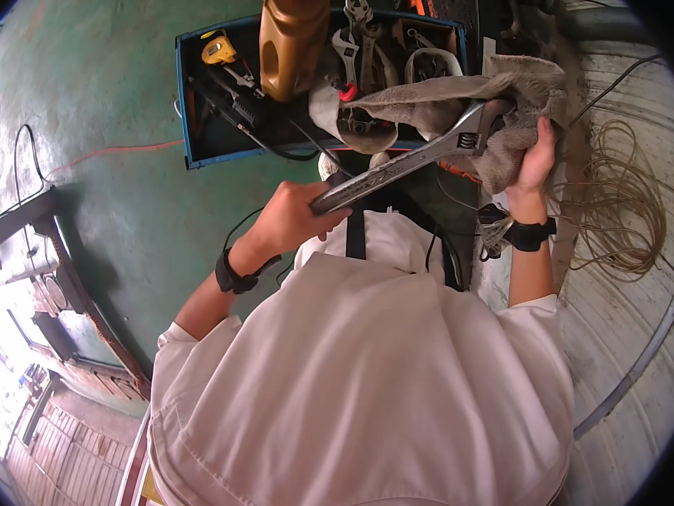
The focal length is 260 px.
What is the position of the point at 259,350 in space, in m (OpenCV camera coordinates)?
(-0.068, 0.086, 0.211)

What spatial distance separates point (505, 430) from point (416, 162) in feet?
0.92

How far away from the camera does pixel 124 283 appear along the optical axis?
1.46 metres

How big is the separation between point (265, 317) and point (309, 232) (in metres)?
0.11

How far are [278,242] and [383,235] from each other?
0.692 feet

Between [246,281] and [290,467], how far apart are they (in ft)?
0.73

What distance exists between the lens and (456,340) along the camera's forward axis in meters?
0.30

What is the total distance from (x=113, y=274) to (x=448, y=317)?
213.8cm

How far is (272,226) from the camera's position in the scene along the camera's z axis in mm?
278

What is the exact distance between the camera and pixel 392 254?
40.3cm

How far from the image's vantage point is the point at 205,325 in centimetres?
28.9

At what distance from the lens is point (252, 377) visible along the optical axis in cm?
18.7

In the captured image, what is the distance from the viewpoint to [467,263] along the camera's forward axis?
1.59 meters

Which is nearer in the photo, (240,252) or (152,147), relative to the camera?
(240,252)

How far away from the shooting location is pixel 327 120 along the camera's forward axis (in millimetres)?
476

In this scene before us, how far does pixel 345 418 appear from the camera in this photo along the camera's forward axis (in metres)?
0.17

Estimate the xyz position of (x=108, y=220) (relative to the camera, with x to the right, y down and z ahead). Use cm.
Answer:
(-150.4, -22.2, 120.9)

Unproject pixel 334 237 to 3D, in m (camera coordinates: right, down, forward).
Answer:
(-0.005, -0.027, 0.455)

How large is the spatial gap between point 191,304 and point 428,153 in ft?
1.10
